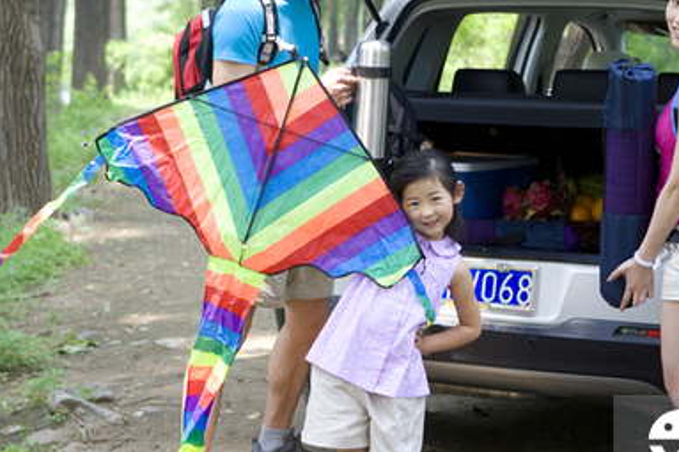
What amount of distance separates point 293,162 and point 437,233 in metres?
0.49

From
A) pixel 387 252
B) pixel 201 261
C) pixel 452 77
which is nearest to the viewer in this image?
pixel 387 252

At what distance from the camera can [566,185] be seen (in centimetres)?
457

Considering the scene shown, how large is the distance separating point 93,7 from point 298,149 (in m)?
21.0

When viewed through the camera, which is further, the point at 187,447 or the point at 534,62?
the point at 534,62

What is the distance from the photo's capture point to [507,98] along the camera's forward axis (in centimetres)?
437

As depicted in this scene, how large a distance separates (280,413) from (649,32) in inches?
111

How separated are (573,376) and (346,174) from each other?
1096mm

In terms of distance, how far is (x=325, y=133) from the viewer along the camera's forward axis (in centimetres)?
323

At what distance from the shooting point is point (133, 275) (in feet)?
29.7

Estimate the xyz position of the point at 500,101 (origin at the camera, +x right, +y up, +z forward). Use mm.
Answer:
(635, 489, 4239)

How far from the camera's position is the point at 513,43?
20.2ft

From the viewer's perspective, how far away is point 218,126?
3.30 metres

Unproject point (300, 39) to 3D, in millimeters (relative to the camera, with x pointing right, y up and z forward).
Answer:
(-133, 633, 3646)

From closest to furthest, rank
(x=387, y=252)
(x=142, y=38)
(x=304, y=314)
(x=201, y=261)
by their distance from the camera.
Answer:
(x=387, y=252) < (x=304, y=314) < (x=201, y=261) < (x=142, y=38)

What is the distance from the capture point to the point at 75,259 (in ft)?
31.0

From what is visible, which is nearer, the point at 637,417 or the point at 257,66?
the point at 257,66

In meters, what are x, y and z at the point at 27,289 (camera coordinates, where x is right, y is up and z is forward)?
(-2.42, -0.49, 8.38)

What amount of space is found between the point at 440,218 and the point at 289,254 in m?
0.47

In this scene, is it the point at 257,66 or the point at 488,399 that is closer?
the point at 257,66

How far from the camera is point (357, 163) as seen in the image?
3.21 m

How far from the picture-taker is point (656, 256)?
3351mm

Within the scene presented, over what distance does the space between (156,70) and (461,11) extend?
2789cm
